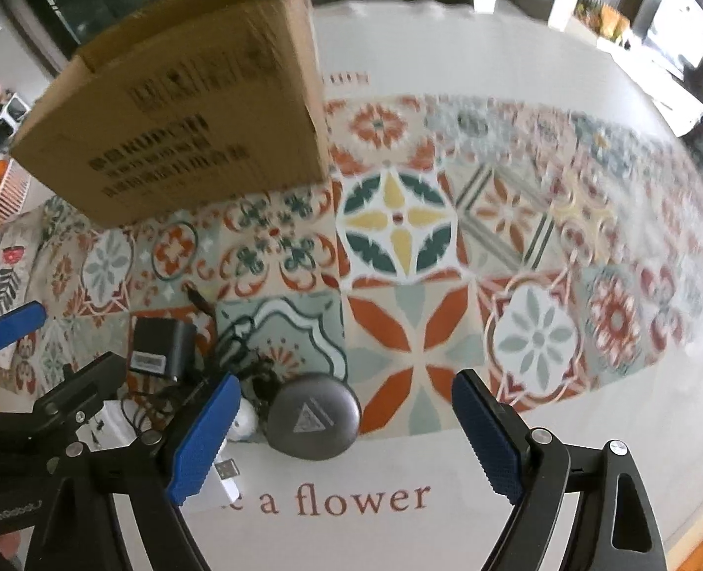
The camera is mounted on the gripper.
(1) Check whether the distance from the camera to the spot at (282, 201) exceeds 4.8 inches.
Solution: Yes.
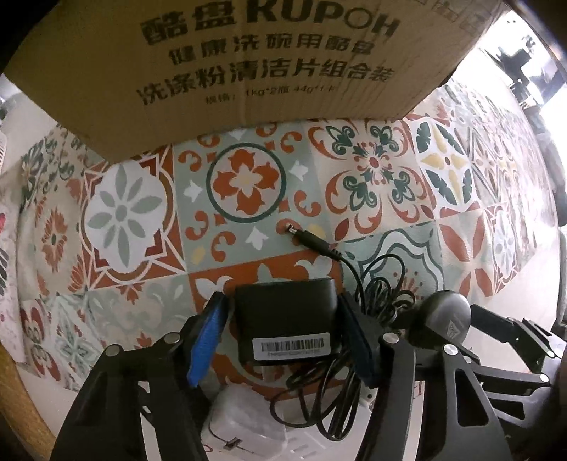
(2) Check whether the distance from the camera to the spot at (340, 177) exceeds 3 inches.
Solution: Yes.
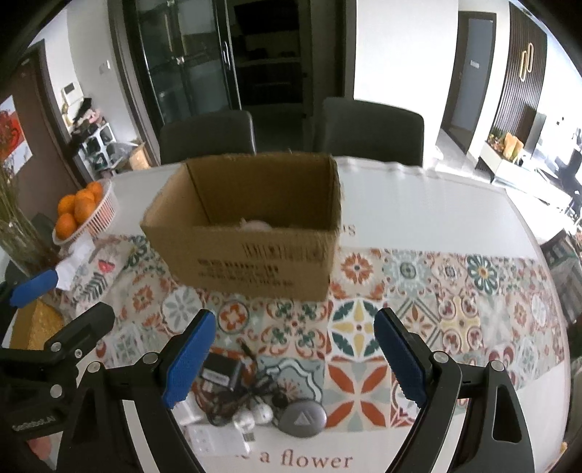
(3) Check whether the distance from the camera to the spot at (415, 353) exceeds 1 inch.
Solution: Yes.
